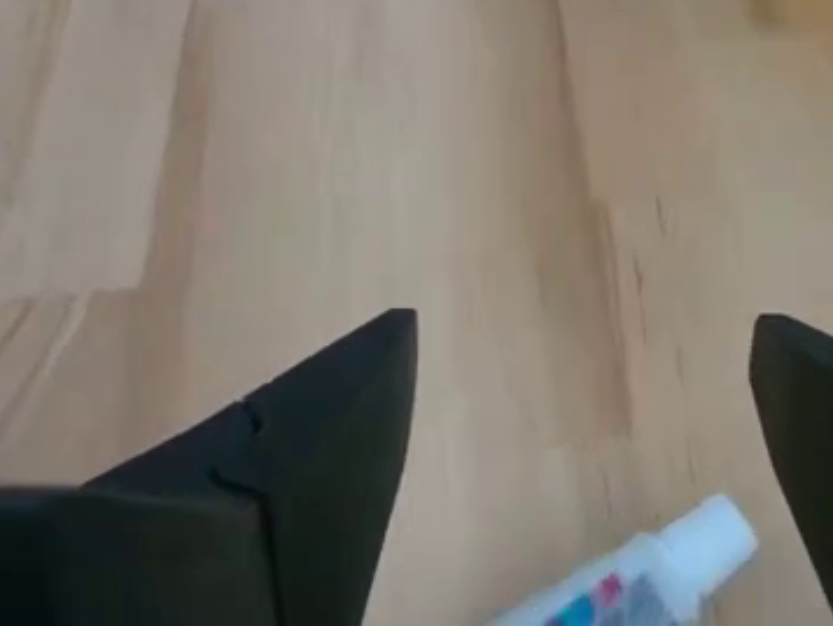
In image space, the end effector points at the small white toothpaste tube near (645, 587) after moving down.
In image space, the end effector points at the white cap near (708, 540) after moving down.
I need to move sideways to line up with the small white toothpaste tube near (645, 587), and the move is 0.015 meters to the right.
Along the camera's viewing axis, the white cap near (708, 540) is 0.171 meters out.
